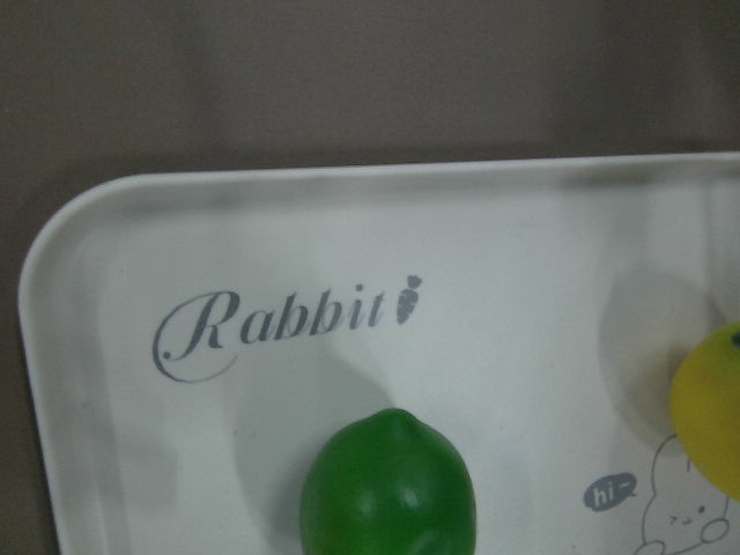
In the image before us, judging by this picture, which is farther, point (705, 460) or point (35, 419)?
point (705, 460)

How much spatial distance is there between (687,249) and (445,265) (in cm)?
11.3

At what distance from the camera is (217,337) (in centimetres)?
16.8

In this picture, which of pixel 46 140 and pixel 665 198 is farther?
pixel 665 198

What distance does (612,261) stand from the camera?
214mm

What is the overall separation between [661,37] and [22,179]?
226 millimetres

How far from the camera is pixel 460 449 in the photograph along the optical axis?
20.4 centimetres

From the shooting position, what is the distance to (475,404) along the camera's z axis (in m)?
0.203

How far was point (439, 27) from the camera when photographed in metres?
0.178

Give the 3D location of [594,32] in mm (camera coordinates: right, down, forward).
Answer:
(83, -91, 197)

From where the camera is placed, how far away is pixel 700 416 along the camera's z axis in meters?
0.206

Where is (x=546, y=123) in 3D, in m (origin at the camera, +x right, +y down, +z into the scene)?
(0.064, -0.058, 0.197)

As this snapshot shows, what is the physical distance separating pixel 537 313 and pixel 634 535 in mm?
123

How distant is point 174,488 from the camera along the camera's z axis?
17.0 centimetres

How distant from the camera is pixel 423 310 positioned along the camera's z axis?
0.190 meters

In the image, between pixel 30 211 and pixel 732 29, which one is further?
pixel 732 29

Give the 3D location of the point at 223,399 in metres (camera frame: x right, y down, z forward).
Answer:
(-0.047, 0.038, 0.171)

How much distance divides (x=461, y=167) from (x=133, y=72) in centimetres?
10.1

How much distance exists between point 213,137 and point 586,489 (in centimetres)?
20.4

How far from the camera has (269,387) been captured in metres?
0.175

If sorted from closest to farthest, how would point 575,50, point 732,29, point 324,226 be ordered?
point 324,226 < point 575,50 < point 732,29

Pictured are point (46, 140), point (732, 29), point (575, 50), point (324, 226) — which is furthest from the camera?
point (732, 29)

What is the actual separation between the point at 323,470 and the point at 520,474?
0.097 m
